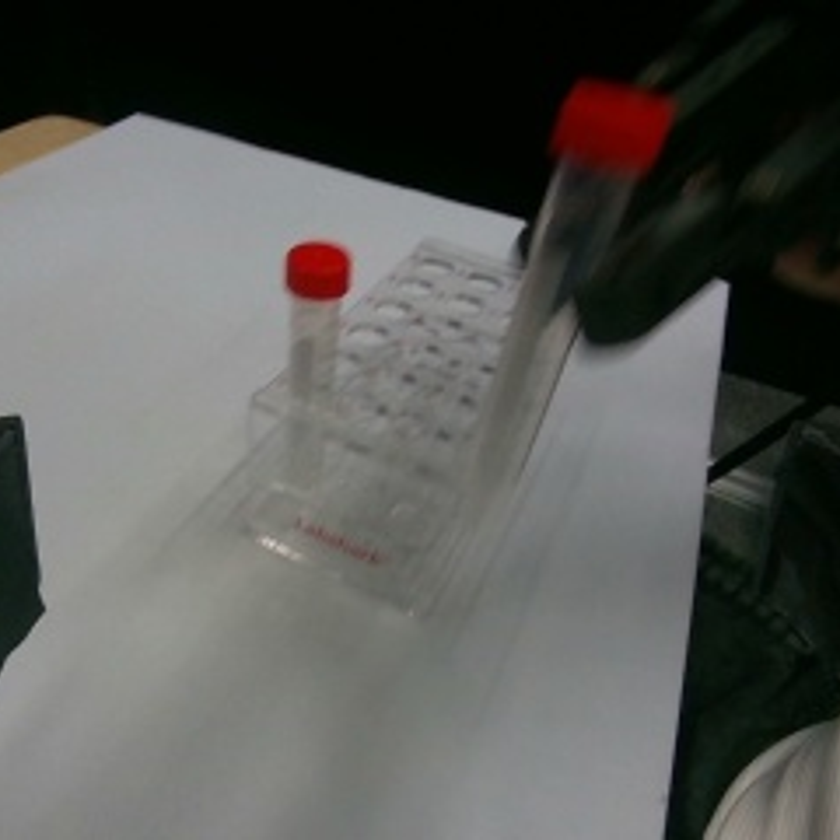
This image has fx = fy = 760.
Operator: Guess how far the red cap near <617, 117> is from the lens. Reply in plain English.
Robot: About 15.2 cm.
Operator: How wide do my fingers need to spread to hold the red cap near <617, 117>? Reply in plain English.
Robot: I'd estimate 2.1 cm.
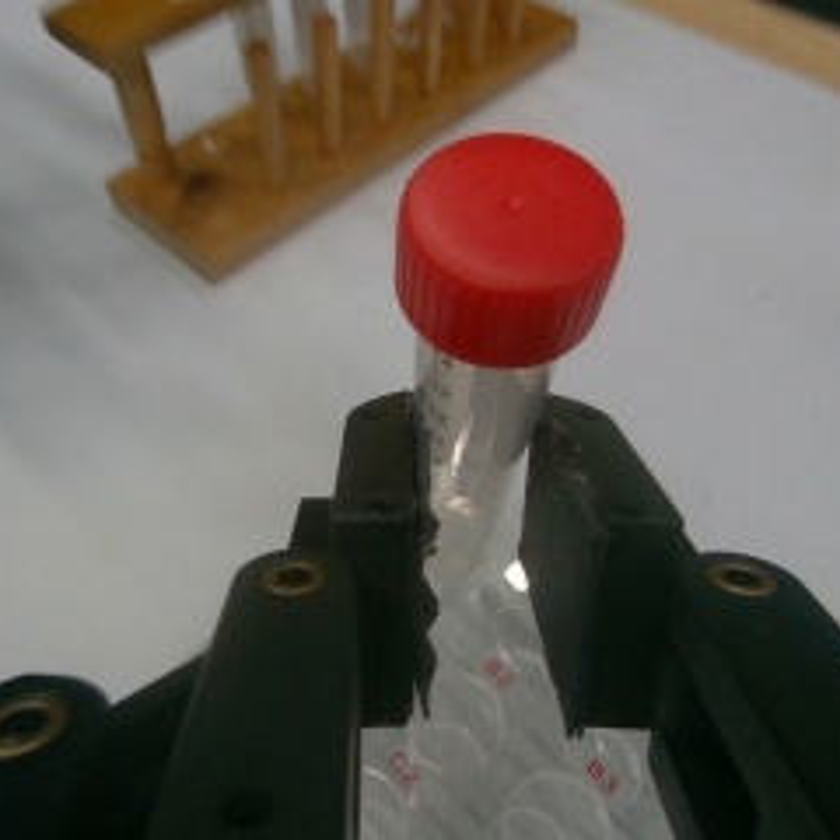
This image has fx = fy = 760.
Operator: Guess how far the red cap is from the lens. Reply in plain English.
Robot: About 5.6 cm.
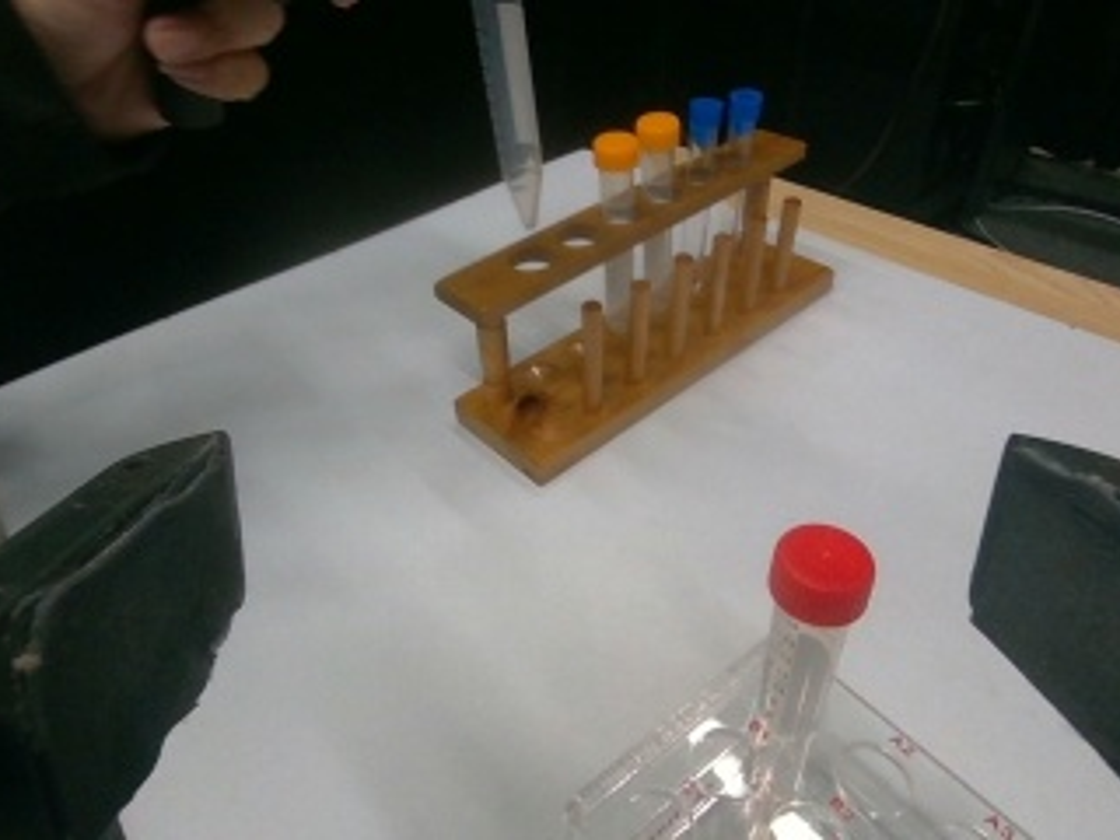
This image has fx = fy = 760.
Operator: Guess how far the red cap is from the lens. Reply in plain English.
Robot: About 16.0 cm.
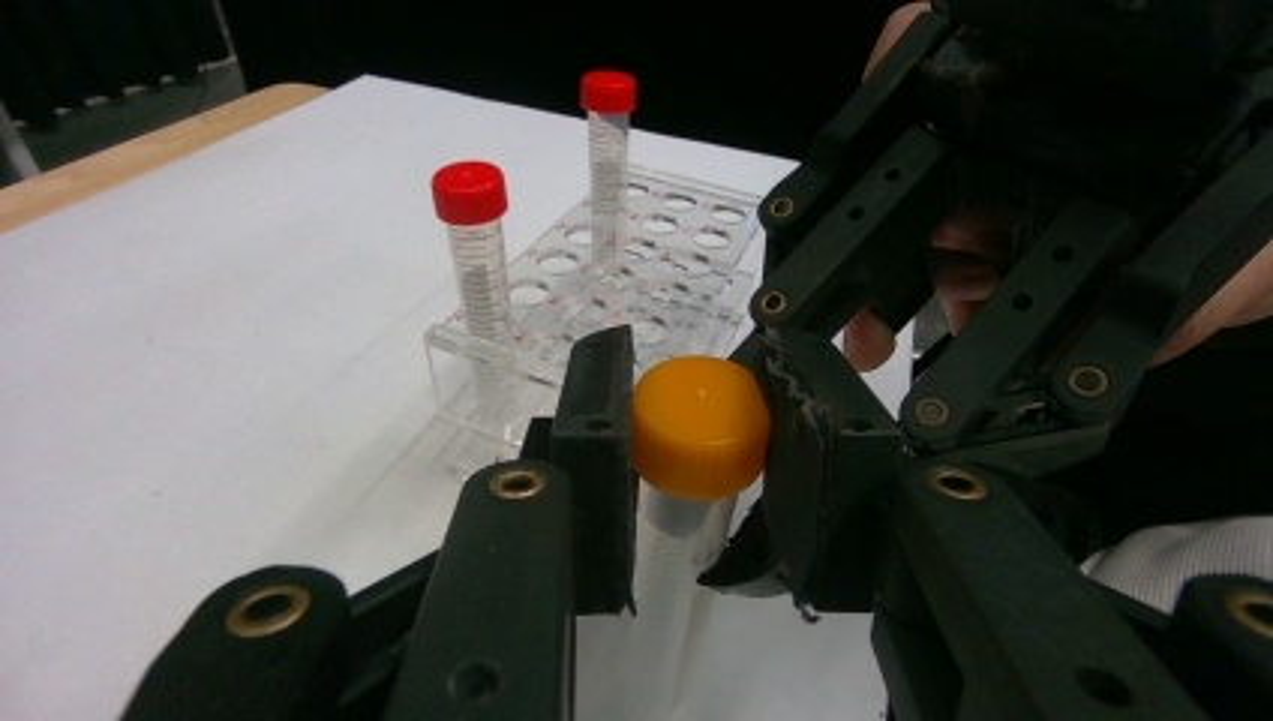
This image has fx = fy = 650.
Operator: Guess how far the red cap near <469, 196> is from the lens. Reply in plain English.
Robot: About 18.2 cm.
